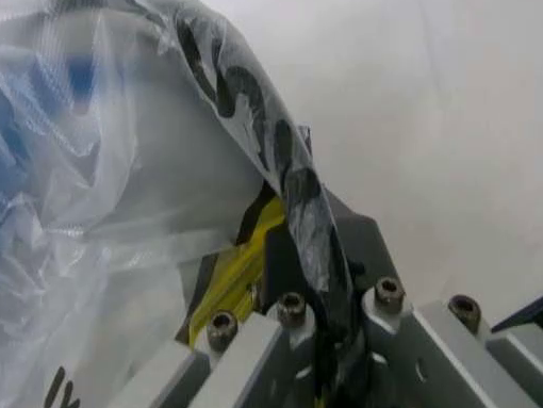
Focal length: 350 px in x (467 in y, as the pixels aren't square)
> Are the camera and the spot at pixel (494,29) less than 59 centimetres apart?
yes
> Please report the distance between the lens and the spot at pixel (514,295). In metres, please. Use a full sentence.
From the lens, the spot at pixel (514,295) is about 0.439 metres away.
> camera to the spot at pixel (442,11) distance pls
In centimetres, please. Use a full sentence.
The spot at pixel (442,11) has a depth from the camera of 28.4 centimetres.
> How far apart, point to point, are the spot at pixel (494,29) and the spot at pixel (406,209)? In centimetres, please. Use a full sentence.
The vector from the spot at pixel (494,29) to the spot at pixel (406,209) has a length of 14.5 centimetres.
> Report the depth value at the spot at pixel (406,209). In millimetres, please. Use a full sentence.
The spot at pixel (406,209) is at a depth of 362 millimetres.
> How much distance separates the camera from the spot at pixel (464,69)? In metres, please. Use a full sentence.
In camera coordinates, the spot at pixel (464,69) has a depth of 0.307 metres.
